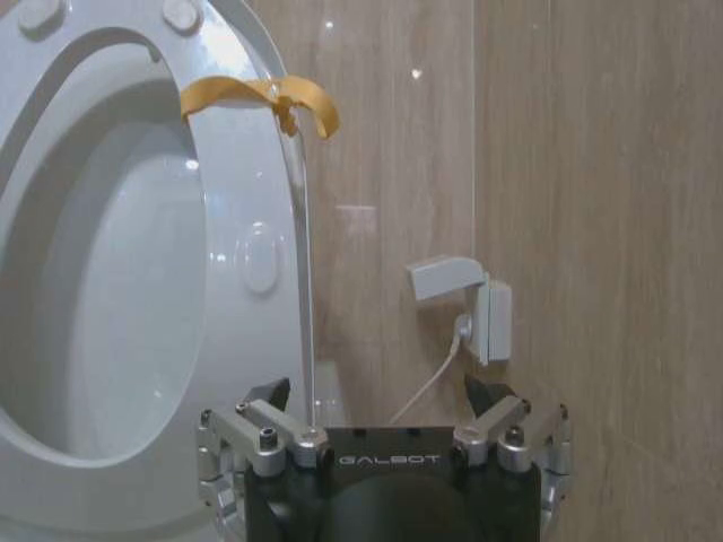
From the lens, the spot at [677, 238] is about 24 centimetres away.
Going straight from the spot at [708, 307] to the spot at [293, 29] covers 66 centimetres.
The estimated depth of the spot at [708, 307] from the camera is 22 centimetres.
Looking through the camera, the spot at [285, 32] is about 66 centimetres away.
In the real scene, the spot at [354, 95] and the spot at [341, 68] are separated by 4 centimetres, point to point.
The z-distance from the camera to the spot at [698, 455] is 23 centimetres.
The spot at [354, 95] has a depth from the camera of 67 centimetres.
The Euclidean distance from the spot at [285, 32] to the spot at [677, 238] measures 64 centimetres.
